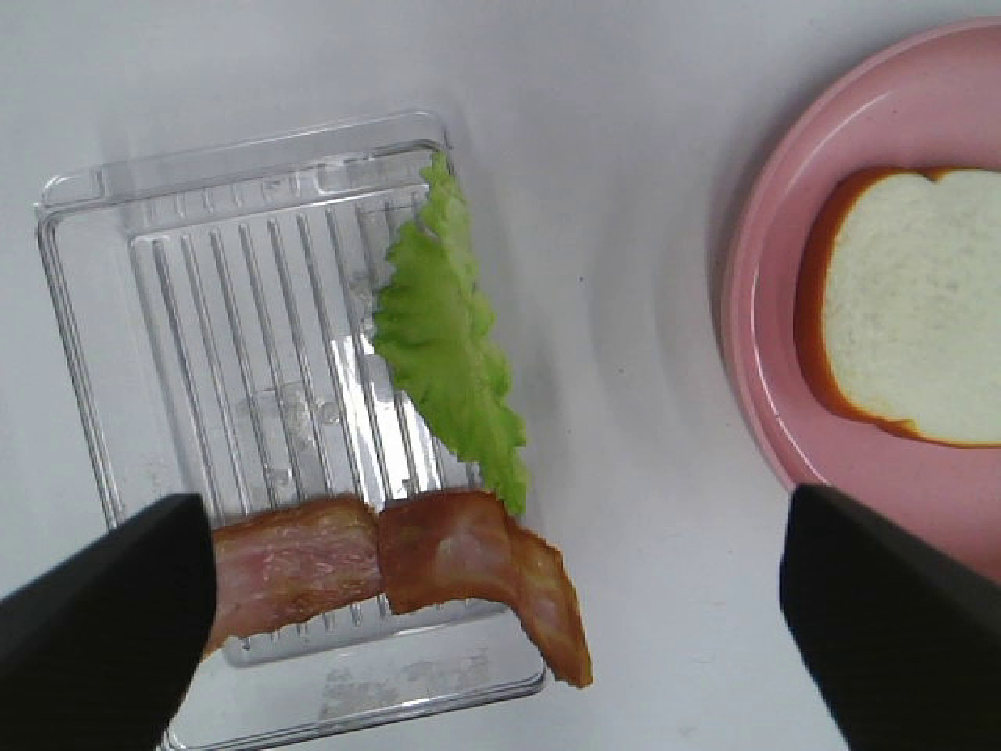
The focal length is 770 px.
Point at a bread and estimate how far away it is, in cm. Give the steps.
Location: (898, 288)
Edges: (896, 169), (896, 432)
Size in the image = 432 - 169 = 263 px
Real size ~ 9.6 cm
Depth = focal length * real size / size in the image = 770 * 9.6 / 263 = 28.1 cm
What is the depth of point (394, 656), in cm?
31.0
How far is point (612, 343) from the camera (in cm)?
30.5
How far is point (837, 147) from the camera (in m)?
0.294
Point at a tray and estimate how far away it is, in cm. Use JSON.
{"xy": [216, 273], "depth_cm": 29.7}
